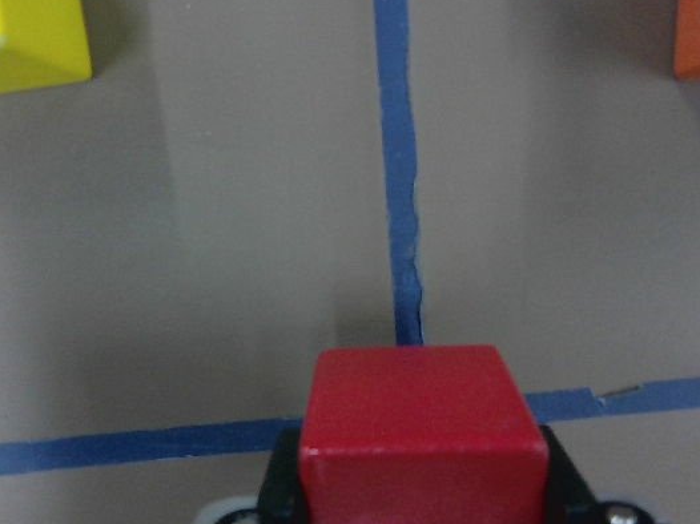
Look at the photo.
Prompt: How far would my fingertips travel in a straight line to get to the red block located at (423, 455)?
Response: 4.3 centimeters

